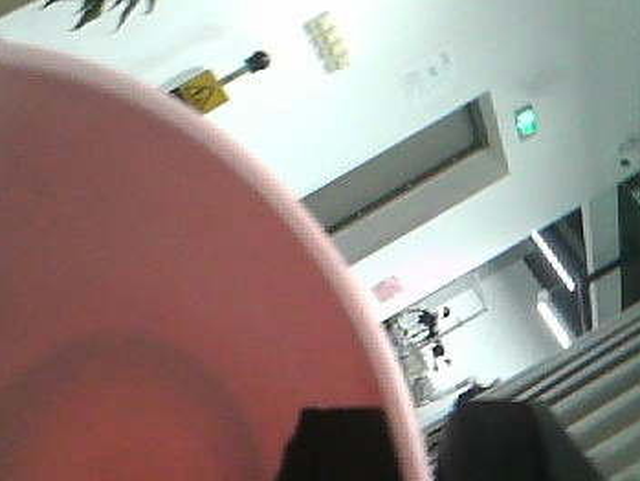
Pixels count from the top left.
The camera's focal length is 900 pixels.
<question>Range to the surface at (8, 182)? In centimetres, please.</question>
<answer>14.4 centimetres.</answer>
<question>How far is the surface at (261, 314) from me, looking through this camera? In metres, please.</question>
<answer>0.149 metres.</answer>
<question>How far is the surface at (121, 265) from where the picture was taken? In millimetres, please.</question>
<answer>158 millimetres.</answer>
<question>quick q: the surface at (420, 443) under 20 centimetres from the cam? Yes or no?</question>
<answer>Yes.</answer>
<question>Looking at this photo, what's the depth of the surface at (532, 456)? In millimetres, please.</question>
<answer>105 millimetres.</answer>
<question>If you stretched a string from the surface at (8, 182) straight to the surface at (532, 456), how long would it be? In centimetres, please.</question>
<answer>8.9 centimetres.</answer>
